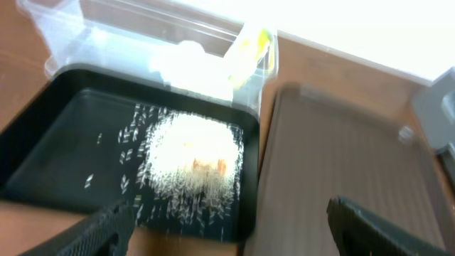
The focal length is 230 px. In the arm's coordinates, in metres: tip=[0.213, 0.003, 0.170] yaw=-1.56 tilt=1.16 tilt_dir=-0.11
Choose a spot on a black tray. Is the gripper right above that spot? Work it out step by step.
Black tray: at (51, 153)
Spot straight below the gripper: below the image
Offset right in the image ≈ -0.162 m
Offset up in the image ≈ 0.109 m
Image right, in the arm's axes = (cos(yaw), sin(yaw)) = (cos(-1.56), sin(-1.56)) = (0.011, -1.000)
Image up, in the arm's axes = (-sin(yaw), cos(yaw)) = (1.000, 0.011)
Move = offset right × image right + offset up × image up = -0.162 × (0.011, -1.000) + 0.109 × (1.000, 0.011) = (0.107, 0.163) m
New position = tip + move = (0.213, 0.003) + (0.107, 0.163) = (0.320, 0.166) m
Distance to move = √(0.107² + 0.163²) = 0.195 m
Lined up (within 0.02 m)? 0.195 ≥ 0.02, so no
